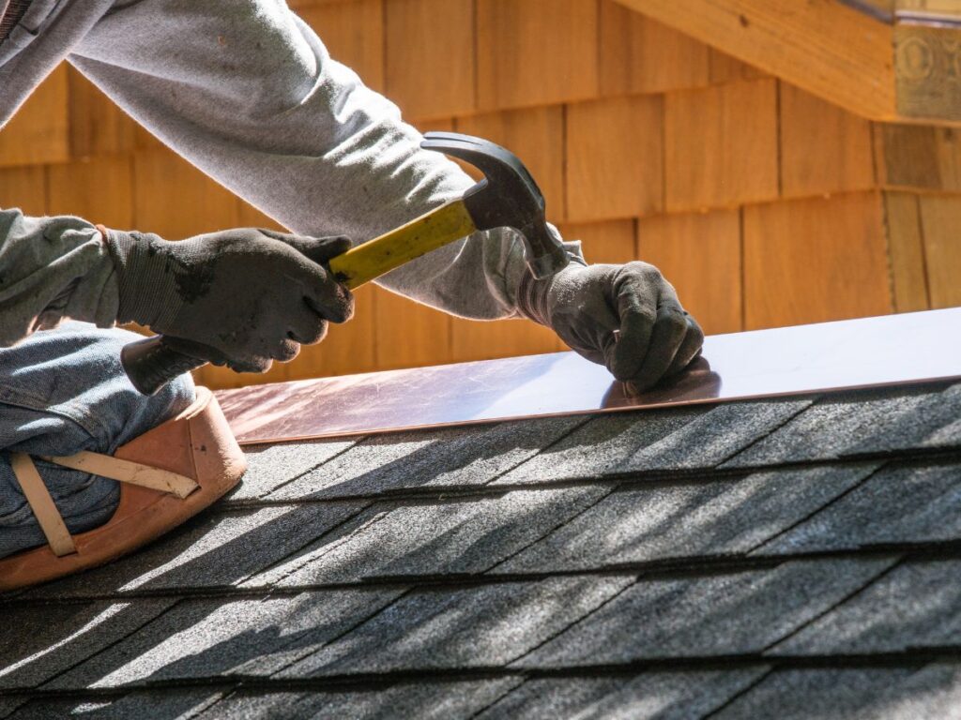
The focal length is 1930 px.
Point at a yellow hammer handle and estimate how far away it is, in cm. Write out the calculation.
Position in the image: (403, 244)
Edges: (335, 277), (468, 213)
Size in pixels = sqrt((468 - 335)**2 + (277 - 213)**2) = 148 px
True size ~ 10.5 cm
Depth = focal length * true size / size in pixels = 1930 * 10.5 / 148 = 136.9 cm
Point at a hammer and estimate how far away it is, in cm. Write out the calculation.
Position in the image: (404, 244)
Edges: (128, 374), (535, 183)
Size in pixels = sqrt((535 - 128)**2 + (374 - 183)**2) = 450 px
True size ~ 32.1 cm
Depth = focal length * true size / size in pixels = 1930 * 32.1 / 450 = 137.7 cm
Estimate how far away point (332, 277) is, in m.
1.372
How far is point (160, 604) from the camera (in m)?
1.367
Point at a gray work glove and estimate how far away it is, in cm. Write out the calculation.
Position in the image: (232, 292)
Edges: (118, 278), (353, 304)
Size in pixels = sqrt((353 - 118)**2 + (304 - 278)**2) = 236 px
True size ~ 16.6 cm
Depth = focal length * true size / size in pixels = 1930 * 16.6 / 236 = 135.8 cm
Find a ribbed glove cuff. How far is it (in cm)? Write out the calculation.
Position in the image: (144, 278)
Edges: (126, 232), (161, 331)
Size in pixels = sqrt((161 - 126)**2 + (331 - 232)**2) = 105 px
True size ~ 7.4 cm
Depth = focal length * true size / size in pixels = 1930 * 7.4 / 105 = 136.0 cm
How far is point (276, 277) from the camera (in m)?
1.350
